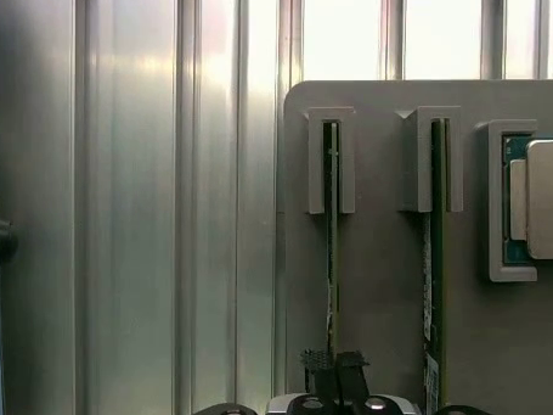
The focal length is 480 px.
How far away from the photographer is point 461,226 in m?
0.176

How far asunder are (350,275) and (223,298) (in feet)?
0.169

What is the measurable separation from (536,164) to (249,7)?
123 millimetres

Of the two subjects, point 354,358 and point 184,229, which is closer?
point 354,358

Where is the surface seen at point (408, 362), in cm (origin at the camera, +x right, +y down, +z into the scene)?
(5.1, 5.9, 17.8)

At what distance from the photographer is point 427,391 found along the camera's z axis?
6.76 inches

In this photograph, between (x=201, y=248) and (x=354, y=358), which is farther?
(x=201, y=248)

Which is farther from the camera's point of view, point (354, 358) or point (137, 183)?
point (137, 183)

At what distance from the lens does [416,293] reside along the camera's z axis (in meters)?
0.178

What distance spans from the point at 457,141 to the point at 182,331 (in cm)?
12.7

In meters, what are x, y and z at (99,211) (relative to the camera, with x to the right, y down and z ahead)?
(-0.070, 0.002, 0.194)

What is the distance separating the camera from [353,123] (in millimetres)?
160

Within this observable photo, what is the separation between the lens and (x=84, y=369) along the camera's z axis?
0.195m

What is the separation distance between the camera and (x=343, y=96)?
181 mm

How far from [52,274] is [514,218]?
177 millimetres

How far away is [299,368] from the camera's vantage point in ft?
0.610

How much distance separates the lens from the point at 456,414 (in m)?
0.099

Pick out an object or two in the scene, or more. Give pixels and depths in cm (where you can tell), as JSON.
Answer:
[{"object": "ram", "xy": [331, 247]}, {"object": "grey holder", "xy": [479, 346], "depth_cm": 17.7}]
